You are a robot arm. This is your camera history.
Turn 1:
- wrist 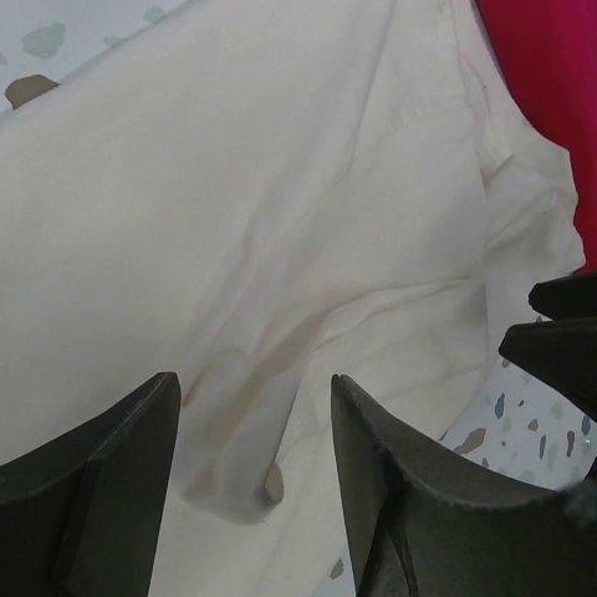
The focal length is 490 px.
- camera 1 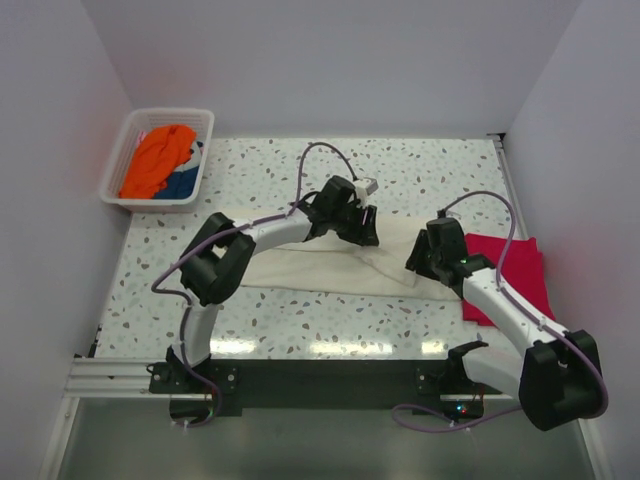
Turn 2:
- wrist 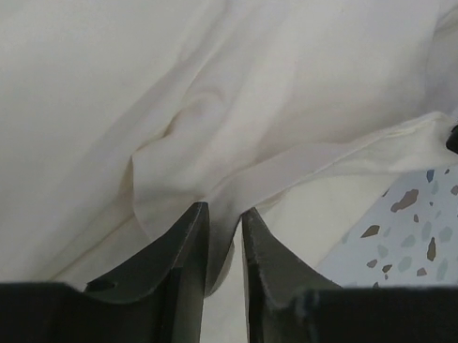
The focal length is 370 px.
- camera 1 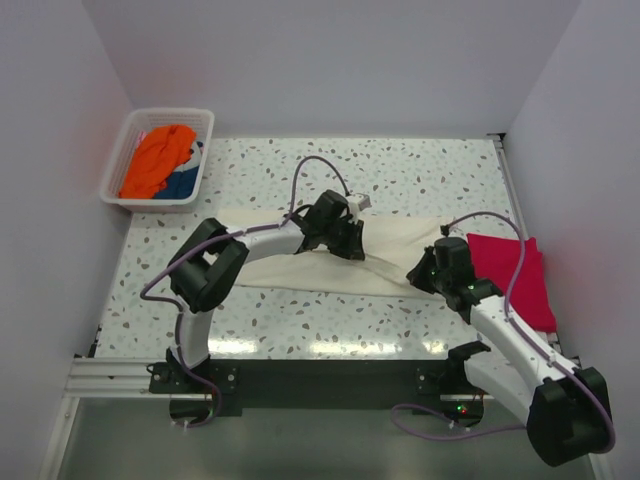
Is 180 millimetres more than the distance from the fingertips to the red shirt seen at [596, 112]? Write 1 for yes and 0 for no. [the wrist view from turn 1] 0
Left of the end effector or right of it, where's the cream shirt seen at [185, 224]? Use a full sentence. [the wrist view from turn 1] Relative to my fingers, the cream shirt seen at [185, 224] is on my left.
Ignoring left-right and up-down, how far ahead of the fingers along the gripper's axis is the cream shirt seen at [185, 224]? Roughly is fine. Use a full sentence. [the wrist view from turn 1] Counting only the direction the gripper points, the cream shirt seen at [185, 224] is ahead of the jaw tips by 77 millimetres.
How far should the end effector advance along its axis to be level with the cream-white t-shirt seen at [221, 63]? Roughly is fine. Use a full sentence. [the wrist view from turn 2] The approach-axis offset between the TCP and the cream-white t-shirt seen at [221, 63] is 64 millimetres.
